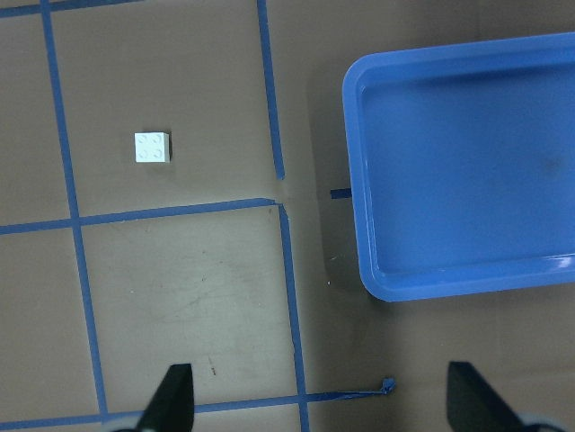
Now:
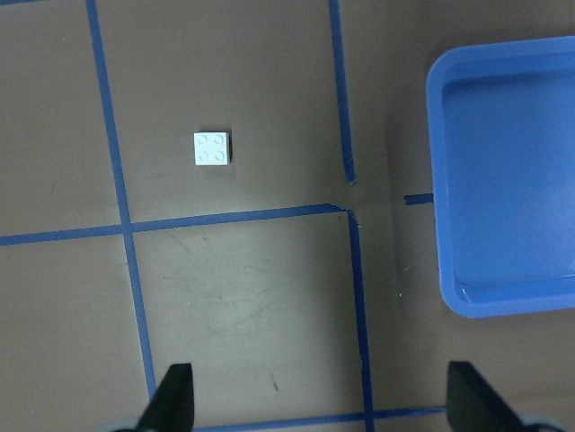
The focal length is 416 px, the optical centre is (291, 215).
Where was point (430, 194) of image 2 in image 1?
[350, 189]
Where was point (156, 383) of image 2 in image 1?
[102, 369]
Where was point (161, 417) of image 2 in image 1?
on the gripper
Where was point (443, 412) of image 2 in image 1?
[372, 396]
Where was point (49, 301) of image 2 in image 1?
[3, 291]
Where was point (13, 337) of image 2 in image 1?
out of view
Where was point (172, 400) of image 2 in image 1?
on the gripper
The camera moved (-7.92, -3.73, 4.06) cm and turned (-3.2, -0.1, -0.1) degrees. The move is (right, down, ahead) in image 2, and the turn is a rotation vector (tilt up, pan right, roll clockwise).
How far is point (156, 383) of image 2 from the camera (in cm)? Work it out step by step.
Match in image 1: (102, 369)
Lens distortion: small
Corrected for the turn = (102, 369) rotated by (3.2, 0.1, 0.1) degrees = (106, 343)
Disparity in x = 106 - 156 = -50 px
Pixels from centre = 106 - 291 = -185 px
Depth = (focal length · move right - pixels from centre · move ahead) / disparity = (416 · (-7.92) - (-185) · 4.06) / (-50) = (-3294.72 - (-751.1)) / (-50) = -2543.62 / (-50) = 50.9 cm
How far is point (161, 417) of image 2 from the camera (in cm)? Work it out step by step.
Match in image 1: it moves with the camera, so can't triangulate
Depth by eye ≈ 11.2 cm
